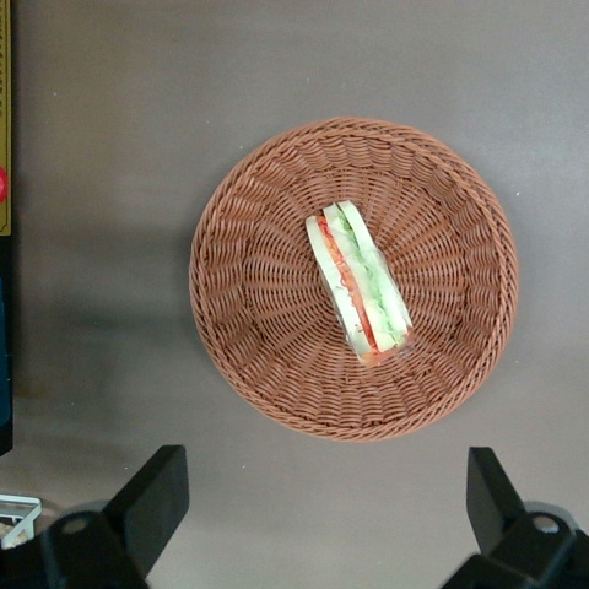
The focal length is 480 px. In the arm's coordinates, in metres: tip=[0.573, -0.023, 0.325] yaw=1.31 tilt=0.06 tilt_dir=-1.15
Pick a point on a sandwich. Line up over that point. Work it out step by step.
Sandwich: pixel (358, 281)
Going straight down, the gripper lands at: (361, 313)
Offset right in the picture ≈ -0.003 m
Offset up in the picture ≈ 0.022 m
Picture right, in the arm's axes = (cos(yaw), sin(yaw)) = (cos(1.31), sin(1.31)) = (0.258, 0.966)
Picture up, in the arm's axes = (-sin(yaw), cos(yaw)) = (-0.966, 0.258)
Move = offset right × picture right + offset up × picture up = -0.003 × (0.258, 0.966) + 0.022 × (-0.966, 0.258) = (-0.022, 0.003) m
Target = tip + move = (0.573, -0.023) + (-0.022, 0.003) = (0.551, -0.020) m
Distance to move = √((-0.022)² + 0.003²) = 0.022 m
Lined up before moving (within 0.02 m)? 0.022 ≥ 0.02, so no
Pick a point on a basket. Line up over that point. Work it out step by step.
Basket: pixel (252, 355)
Going straight down, the gripper lands at: (361, 313)
Offset right in the picture ≈ -0.113 m
Offset up in the picture ≈ -0.062 m
Picture right, in the arm's axes = (cos(yaw), sin(yaw)) = (cos(1.31), sin(1.31)) = (0.258, 0.966)
Picture up, in the arm's axes = (-sin(yaw), cos(yaw)) = (-0.966, 0.258)
Move = offset right × picture right + offset up × picture up = -0.113 × (0.258, 0.966) + (-0.062) × (-0.966, 0.258) = (0.031, -0.125) m
Target = tip + move = (0.573, -0.023) + (0.031, -0.125) = (0.604, -0.148) m
Distance to move = √(0.031² + (-0.125)²) = 0.129 m
Lined up before moving (within 0.02 m)? 0.129 ≥ 0.02, so no
